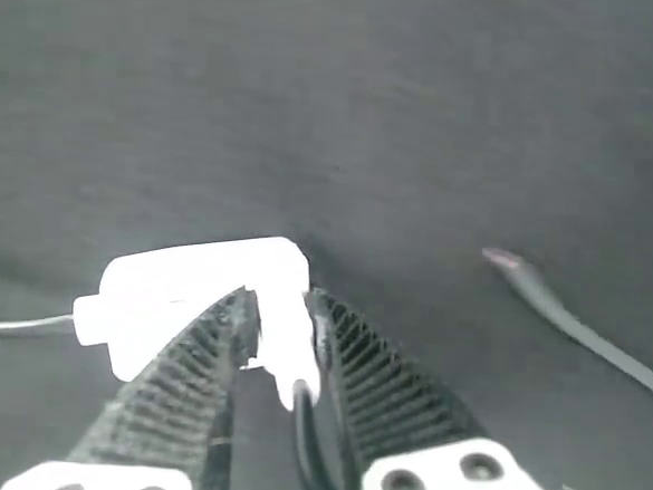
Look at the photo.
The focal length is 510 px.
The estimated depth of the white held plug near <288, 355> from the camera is 11.9 cm.
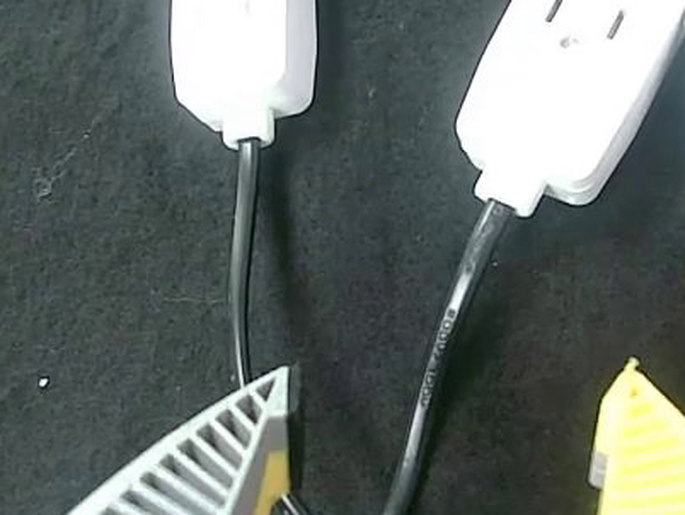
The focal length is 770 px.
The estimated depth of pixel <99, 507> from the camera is 9.2 cm.
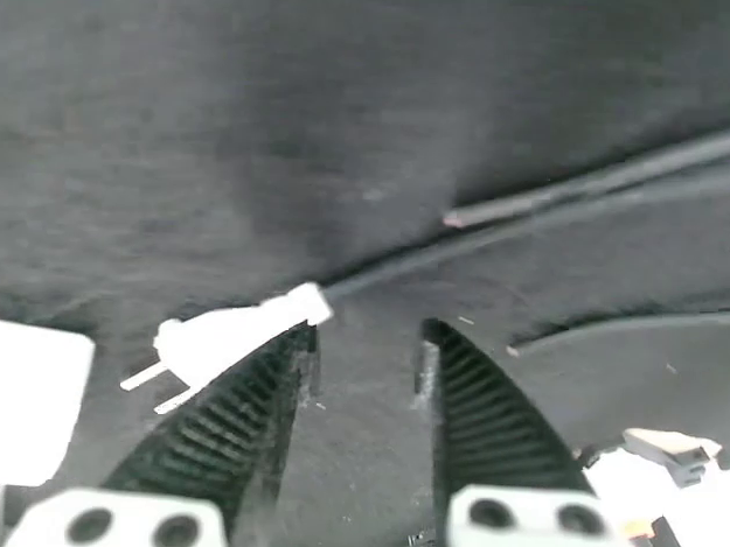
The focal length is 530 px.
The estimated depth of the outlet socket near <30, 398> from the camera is 12.6 cm.
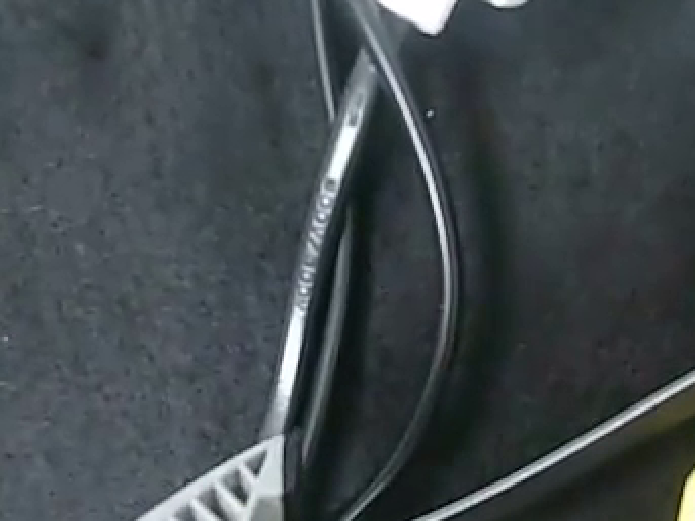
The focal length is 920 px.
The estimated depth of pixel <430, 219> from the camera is 12.8 cm.
